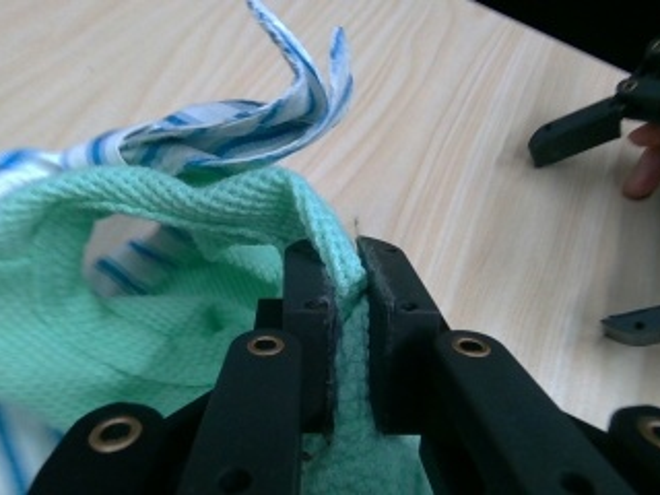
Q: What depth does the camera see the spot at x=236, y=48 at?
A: Around 24.1 cm.
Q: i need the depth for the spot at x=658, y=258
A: Around 22.6 cm.
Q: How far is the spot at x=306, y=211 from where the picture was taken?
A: Around 9.9 cm.
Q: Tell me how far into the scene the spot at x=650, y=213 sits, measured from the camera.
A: Around 24.2 cm.
